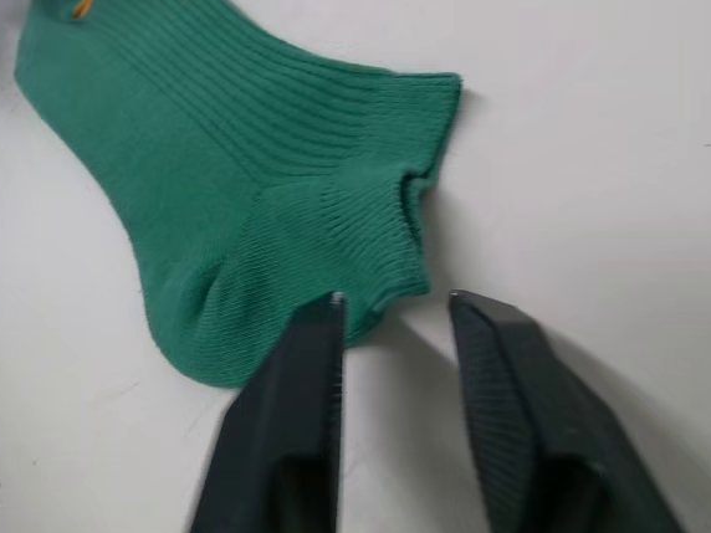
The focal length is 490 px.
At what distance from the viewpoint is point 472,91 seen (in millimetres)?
114

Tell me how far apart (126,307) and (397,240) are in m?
0.09

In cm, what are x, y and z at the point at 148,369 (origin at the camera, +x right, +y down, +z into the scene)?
(-5.8, 2.9, 13.6)

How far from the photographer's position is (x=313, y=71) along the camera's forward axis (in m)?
0.13

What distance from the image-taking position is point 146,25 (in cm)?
17.4

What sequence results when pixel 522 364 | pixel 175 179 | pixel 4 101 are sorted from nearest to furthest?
pixel 522 364
pixel 175 179
pixel 4 101

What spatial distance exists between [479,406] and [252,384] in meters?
0.04

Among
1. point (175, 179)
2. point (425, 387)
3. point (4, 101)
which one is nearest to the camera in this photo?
point (425, 387)

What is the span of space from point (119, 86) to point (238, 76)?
0.179ft

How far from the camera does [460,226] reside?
10.7 centimetres

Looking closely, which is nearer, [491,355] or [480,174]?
[491,355]

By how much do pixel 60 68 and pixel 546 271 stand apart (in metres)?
0.20

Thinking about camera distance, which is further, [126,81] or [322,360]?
[126,81]

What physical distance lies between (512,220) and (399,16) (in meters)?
0.07

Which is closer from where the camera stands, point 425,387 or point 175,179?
point 425,387

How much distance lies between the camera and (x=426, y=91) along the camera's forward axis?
0.12 meters

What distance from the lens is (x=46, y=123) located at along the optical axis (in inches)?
7.52

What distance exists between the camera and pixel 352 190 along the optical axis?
0.12m

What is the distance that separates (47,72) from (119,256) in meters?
0.10

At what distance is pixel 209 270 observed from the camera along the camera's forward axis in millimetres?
130

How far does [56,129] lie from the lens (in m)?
0.19

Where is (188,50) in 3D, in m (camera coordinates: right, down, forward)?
(-0.057, -0.073, 0.163)

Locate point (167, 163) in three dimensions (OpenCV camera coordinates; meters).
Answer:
(-0.060, -0.033, 0.154)
